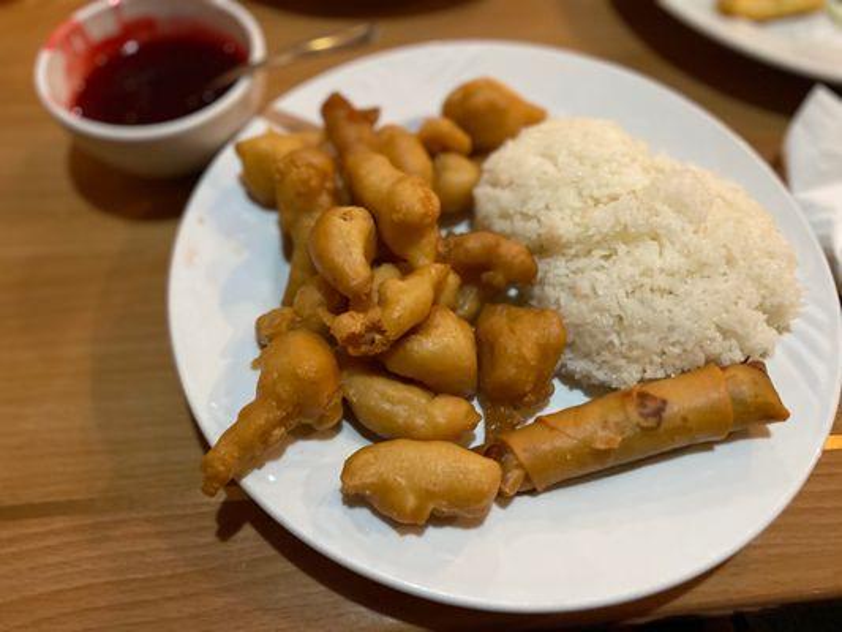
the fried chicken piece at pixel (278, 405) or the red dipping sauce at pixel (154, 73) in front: fried chicken piece
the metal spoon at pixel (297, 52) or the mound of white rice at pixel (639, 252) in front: mound of white rice
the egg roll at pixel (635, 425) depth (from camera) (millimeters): 403
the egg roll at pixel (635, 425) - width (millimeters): 24
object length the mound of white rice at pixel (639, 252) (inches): 5
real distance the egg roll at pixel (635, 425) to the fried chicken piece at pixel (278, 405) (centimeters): 13
